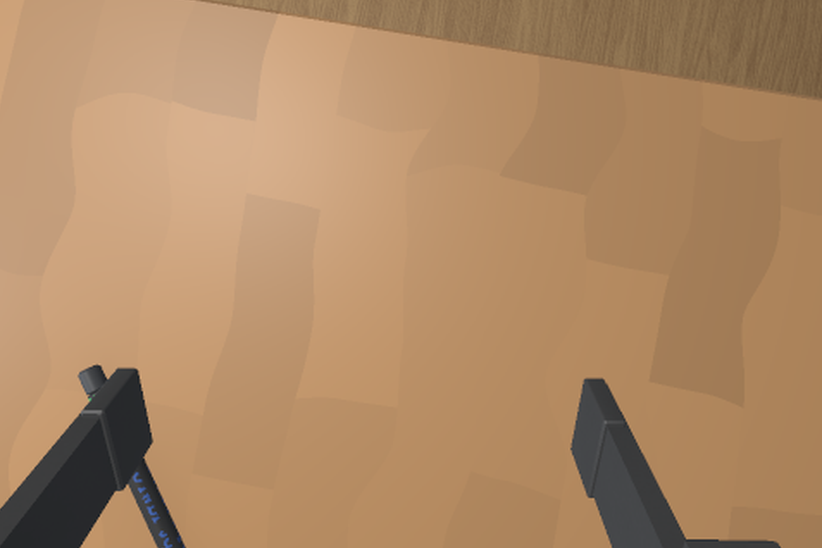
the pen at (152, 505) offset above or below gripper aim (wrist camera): Down 8.3 cm
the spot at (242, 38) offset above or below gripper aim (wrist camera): Up 8.0 cm
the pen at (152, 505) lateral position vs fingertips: Left 8.8 cm
